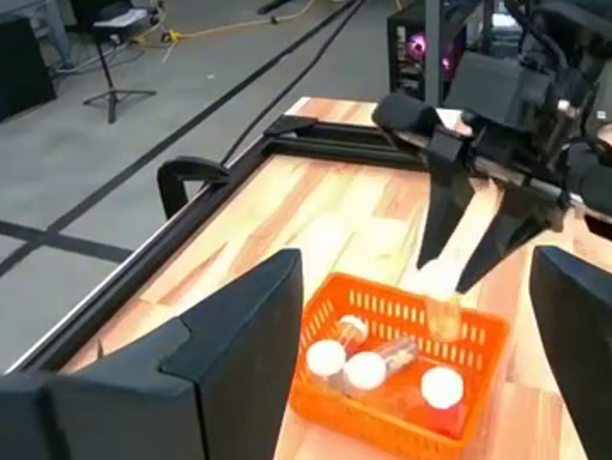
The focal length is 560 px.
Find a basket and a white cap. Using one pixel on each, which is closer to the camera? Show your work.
Basket: pixel (388, 306), depth: about 45.2 cm
White cap: pixel (441, 382), depth: about 35.8 cm
Depths: 35.8 < 45.2
Closer to the camera: white cap
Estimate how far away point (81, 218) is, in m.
2.17
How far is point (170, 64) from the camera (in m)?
3.67
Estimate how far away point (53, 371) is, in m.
0.46
